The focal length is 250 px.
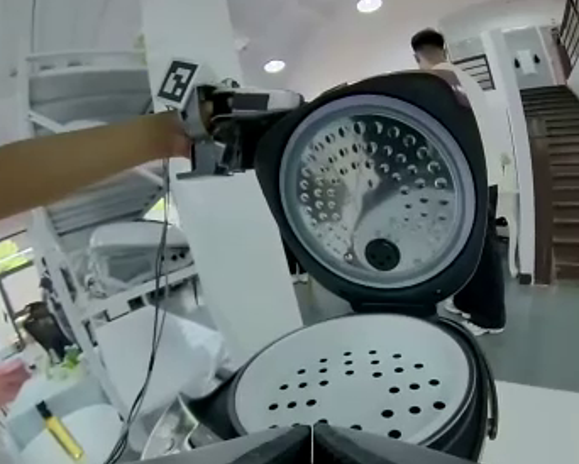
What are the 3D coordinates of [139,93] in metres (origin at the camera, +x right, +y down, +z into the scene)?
(-0.701, -0.683, 1.135)

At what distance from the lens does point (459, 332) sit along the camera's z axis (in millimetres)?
236

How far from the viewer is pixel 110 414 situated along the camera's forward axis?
0.66 m

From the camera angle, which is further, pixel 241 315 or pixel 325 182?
pixel 241 315

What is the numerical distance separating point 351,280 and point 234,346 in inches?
26.60

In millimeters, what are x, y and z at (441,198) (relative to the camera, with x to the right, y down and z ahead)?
(173, -45, 275)

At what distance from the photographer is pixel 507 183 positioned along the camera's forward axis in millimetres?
1848

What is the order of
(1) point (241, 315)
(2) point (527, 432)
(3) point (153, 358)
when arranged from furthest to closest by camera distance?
(3) point (153, 358) > (1) point (241, 315) > (2) point (527, 432)

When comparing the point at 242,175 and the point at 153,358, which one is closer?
the point at 242,175

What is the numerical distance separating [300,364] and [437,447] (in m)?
0.22

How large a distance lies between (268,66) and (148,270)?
734.4cm

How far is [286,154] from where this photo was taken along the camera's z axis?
33.0 cm

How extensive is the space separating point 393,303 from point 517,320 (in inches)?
64.96

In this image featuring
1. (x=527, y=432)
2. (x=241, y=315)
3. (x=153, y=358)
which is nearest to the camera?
(x=527, y=432)

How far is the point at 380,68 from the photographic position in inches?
233.20

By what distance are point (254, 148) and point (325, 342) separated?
0.28m

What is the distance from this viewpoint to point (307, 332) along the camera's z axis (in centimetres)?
32.6

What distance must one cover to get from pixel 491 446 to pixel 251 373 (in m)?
0.35

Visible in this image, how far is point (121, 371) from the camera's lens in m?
1.07

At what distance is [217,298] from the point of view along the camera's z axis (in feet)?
2.77

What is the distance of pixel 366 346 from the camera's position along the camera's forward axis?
309mm

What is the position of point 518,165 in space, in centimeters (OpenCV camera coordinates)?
(172.4, -63.2, 159.4)
